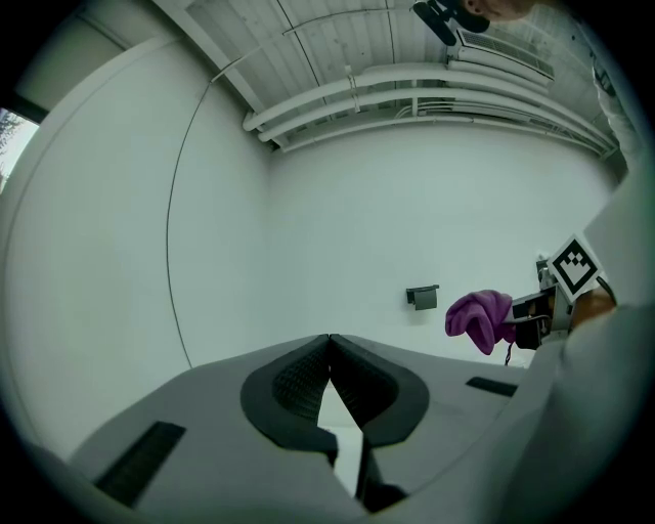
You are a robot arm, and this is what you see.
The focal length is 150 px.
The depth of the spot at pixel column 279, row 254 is 1243mm.
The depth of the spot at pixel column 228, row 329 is 781mm.
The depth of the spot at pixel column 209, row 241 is 754mm.
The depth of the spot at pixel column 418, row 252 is 954mm.
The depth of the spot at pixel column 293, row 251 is 1214mm.
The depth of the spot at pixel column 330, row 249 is 1130mm.
